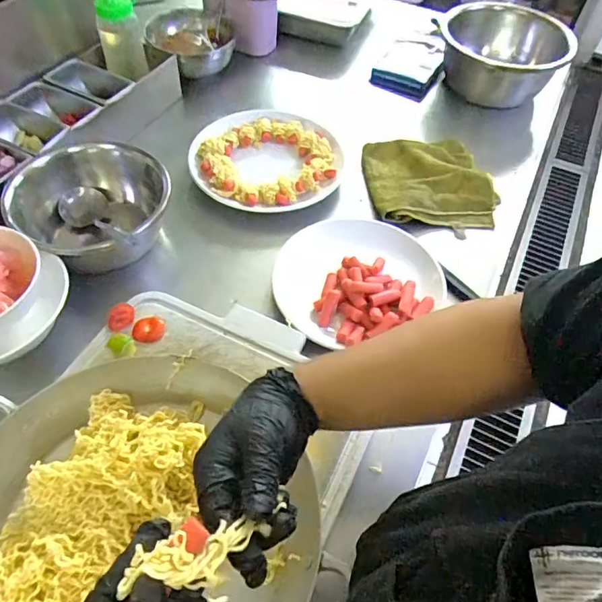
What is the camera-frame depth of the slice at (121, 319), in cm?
61.7
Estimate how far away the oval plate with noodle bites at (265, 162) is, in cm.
85.2
